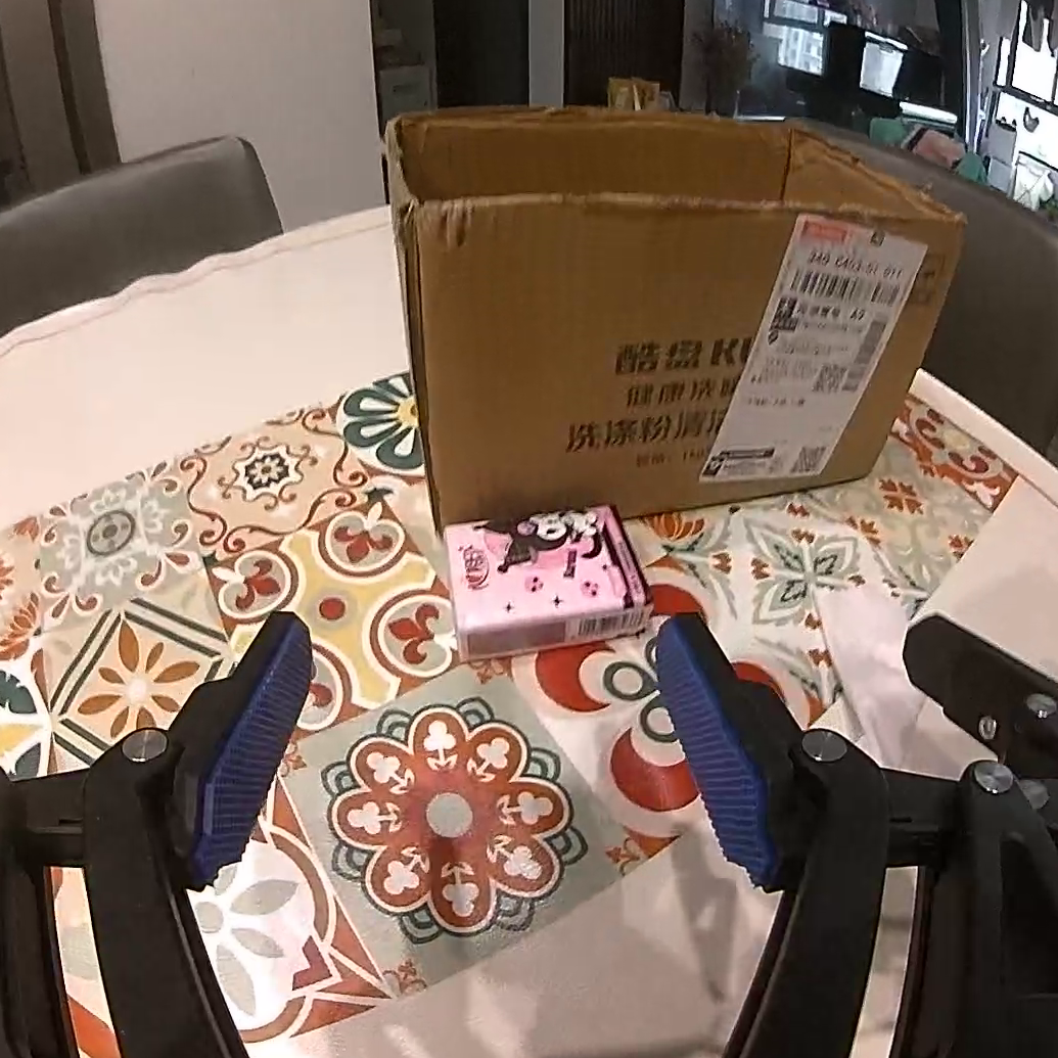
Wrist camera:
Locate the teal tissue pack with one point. No teal tissue pack in view.
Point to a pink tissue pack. (548, 589)
